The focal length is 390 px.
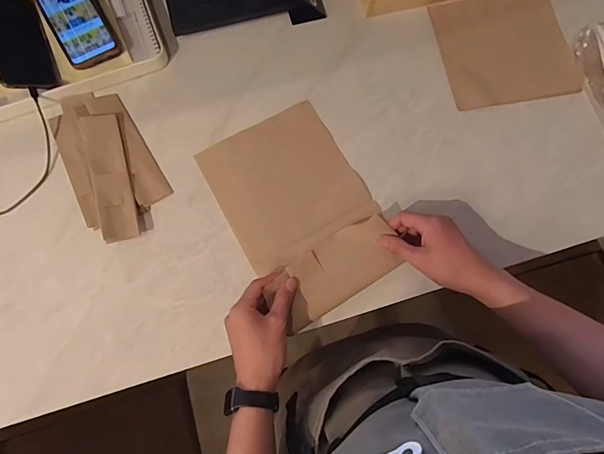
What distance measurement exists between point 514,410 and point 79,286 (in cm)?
54.0

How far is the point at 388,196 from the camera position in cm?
58.0

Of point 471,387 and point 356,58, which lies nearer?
point 471,387

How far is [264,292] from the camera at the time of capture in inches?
19.69

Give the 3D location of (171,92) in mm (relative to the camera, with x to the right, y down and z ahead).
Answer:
(-210, -216, 625)

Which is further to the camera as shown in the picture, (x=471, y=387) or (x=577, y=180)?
(x=577, y=180)

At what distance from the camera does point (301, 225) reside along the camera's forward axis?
57.4cm

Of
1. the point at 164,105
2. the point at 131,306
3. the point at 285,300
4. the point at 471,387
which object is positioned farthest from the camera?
the point at 164,105

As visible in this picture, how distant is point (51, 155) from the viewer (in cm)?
59.2

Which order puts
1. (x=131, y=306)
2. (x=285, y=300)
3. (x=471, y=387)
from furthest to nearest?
(x=131, y=306) → (x=285, y=300) → (x=471, y=387)

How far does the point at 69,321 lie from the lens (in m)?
0.541

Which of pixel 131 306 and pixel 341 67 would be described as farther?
pixel 341 67

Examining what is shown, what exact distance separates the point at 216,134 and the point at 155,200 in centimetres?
13.7

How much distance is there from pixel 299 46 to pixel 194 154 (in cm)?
24.9

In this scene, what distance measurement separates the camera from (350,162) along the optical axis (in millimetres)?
597

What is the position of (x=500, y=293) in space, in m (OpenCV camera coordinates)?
(0.223, 0.075, 0.438)

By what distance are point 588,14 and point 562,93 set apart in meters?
0.227

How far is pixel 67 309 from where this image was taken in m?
0.543

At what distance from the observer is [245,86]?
2.045 ft

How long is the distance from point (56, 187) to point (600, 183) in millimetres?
801

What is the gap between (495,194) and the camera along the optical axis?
57.7cm

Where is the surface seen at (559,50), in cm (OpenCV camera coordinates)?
(41.1, -28.1, 62.2)

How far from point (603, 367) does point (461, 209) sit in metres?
0.261
